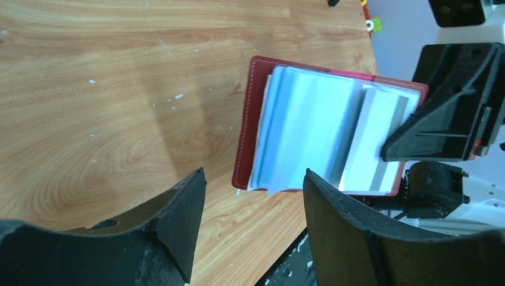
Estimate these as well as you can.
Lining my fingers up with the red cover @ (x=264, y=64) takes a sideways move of 6 mm to the right.
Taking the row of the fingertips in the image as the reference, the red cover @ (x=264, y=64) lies above it.
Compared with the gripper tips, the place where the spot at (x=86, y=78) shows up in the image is higher.
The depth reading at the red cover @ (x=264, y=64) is 175 mm.
